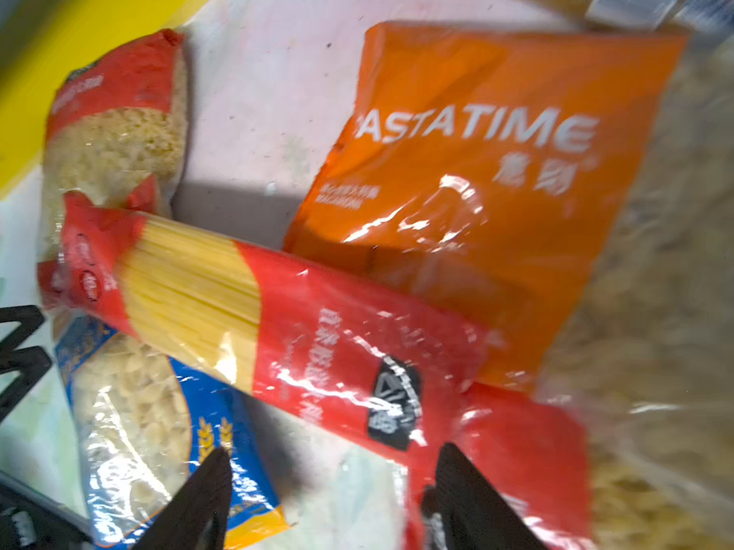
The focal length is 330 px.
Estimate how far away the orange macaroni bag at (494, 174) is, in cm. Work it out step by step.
Actual size ≈ 13.2 cm
Edge pixels: (351, 118), (612, 221)
Apparent size = √((612 − 351)² + (221 − 118)²) = 281 px
Distance = focal length × actual size ÷ apparent size = 330 × 13.2 ÷ 281 = 15.5 cm
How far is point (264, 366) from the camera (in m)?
0.165
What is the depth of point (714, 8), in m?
0.126
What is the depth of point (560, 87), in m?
0.142
